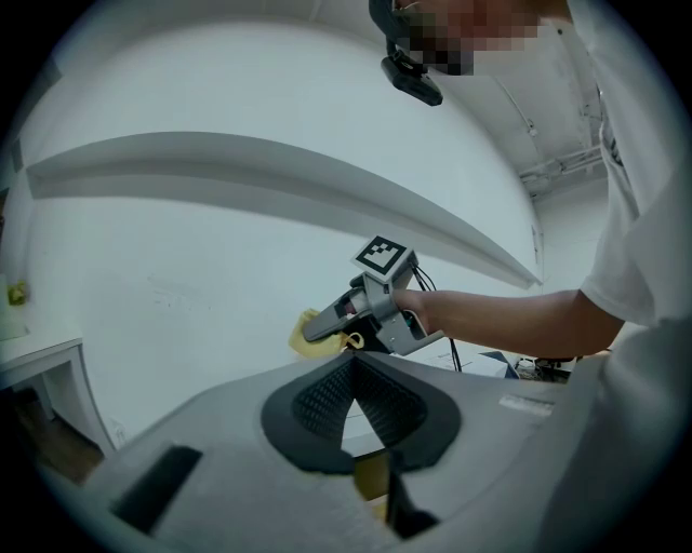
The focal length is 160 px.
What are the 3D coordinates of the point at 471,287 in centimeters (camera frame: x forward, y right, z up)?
(91.1, 81.9, -8.0)

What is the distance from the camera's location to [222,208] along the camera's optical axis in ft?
1.450

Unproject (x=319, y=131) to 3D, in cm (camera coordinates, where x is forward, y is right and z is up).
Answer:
(39.8, -8.2, 44.1)

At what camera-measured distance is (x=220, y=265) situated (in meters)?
0.433

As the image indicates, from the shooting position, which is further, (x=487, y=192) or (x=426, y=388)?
(x=487, y=192)

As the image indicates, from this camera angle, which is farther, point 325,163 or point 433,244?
point 433,244

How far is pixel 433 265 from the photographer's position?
76.9 centimetres

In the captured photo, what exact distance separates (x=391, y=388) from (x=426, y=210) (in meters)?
0.737

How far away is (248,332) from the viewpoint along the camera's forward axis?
449mm

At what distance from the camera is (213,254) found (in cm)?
42.7

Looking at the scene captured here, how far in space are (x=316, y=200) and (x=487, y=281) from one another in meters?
1.296

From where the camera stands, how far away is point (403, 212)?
687 mm

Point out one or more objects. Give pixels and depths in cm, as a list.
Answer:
- yellow cloth (311, 348): 21.5 cm

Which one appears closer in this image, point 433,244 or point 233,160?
point 233,160

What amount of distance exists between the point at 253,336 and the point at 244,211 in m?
0.409

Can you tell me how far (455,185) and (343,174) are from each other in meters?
0.558

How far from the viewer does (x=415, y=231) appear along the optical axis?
739 mm

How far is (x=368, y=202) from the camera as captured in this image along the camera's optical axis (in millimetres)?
648
